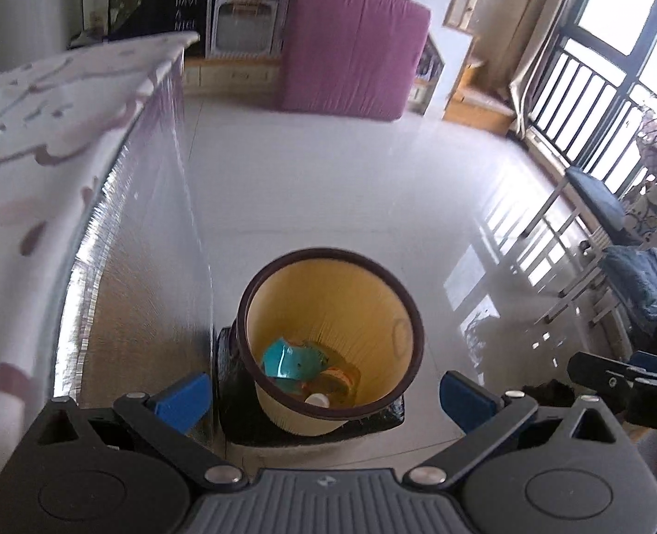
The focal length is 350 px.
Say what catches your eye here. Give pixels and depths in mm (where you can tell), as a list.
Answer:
- white cap (317,400)
- teal wrapper (287,361): 469 mm

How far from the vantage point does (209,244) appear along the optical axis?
112.8 cm

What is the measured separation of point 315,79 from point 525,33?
1.793 metres

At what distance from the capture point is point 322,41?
1.481m

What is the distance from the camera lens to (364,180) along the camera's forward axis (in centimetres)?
151.4

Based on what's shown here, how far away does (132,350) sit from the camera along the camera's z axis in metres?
0.218

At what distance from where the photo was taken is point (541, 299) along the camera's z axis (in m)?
1.316

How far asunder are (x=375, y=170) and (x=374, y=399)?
1296 millimetres

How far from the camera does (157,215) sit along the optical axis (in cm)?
31.2

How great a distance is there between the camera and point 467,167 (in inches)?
72.44

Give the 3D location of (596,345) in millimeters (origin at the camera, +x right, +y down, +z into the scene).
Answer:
(1249, 335, 1228)

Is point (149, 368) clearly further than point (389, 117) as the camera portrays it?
No

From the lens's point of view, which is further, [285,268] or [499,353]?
[499,353]

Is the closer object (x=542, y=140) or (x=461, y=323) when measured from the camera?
(x=461, y=323)

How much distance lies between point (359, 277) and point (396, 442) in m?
0.552

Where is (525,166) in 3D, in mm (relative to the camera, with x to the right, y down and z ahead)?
(1373, -726, 2086)

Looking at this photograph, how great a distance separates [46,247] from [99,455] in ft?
0.452

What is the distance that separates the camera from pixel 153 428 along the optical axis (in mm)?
72
